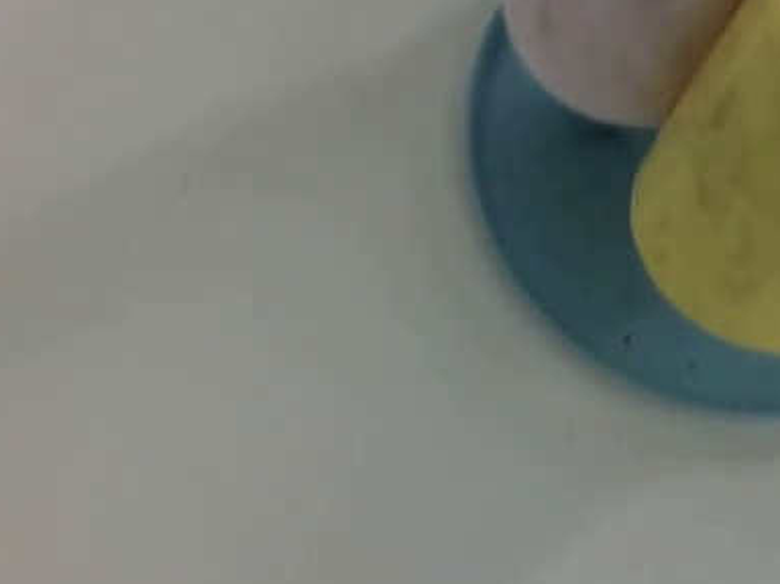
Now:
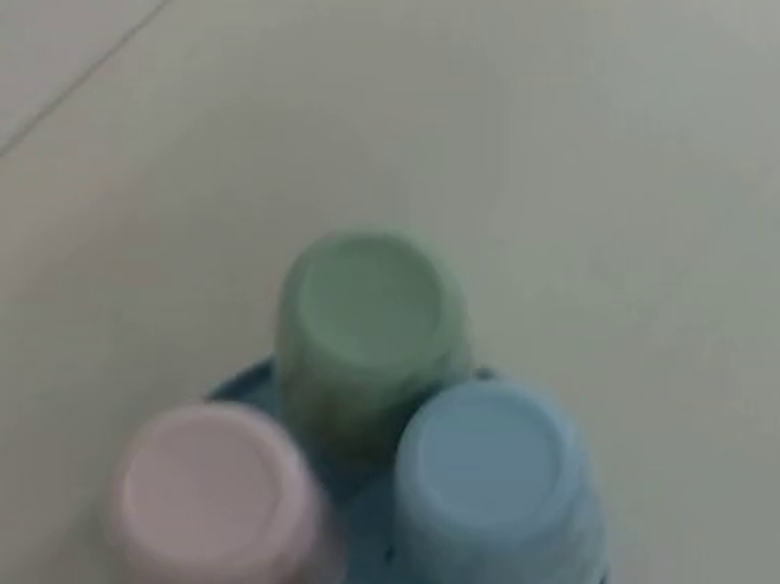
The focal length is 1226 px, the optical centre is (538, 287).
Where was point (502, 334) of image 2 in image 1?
out of view
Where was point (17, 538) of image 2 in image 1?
[370, 38]
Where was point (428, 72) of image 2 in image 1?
out of view
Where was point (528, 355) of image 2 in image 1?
out of view
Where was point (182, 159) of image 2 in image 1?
out of view
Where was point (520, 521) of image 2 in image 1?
out of view
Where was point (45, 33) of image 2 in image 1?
out of view
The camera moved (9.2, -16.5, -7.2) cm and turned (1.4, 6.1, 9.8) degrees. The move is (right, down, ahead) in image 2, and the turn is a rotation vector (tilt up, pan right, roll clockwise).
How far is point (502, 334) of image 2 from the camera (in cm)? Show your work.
Match in image 1: out of view, so can't triangulate
Depth ~ 55.9 cm
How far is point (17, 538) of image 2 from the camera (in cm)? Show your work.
Match in image 1: (370, 38)
Lens distortion: small
With the camera's turn undone = (370, 38) rotated by (-1.4, -6.1, -9.8) degrees = (198, 108)
Disparity in y = 108 - 538 = -430 px
Pixels from centre = 108 - 287 = -179 px
Depth = (focal length * move down - pixels from centre * move ahead) / disparity = (1226 * (-16.5) - (-179) * (-7.2)) / (-430) = (-20229 - 1288.8) / (-430) = -21517.8 / (-430) = 50.0 cm
